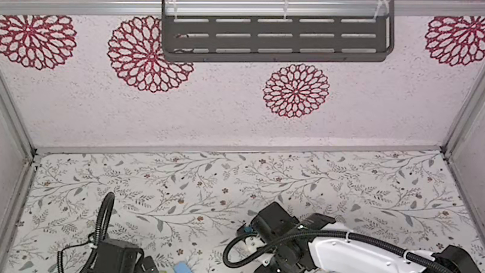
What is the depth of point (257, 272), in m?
0.843
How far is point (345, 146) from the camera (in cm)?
127.3
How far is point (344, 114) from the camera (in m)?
1.206
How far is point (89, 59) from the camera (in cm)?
106.4
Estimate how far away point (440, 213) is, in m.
1.101
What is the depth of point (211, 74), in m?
1.107
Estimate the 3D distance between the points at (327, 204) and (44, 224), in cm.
70.2
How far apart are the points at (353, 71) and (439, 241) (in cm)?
46.0
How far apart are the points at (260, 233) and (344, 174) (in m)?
0.493
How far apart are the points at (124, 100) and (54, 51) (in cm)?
20.2
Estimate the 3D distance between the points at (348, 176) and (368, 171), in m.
0.057
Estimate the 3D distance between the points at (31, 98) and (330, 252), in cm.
88.1
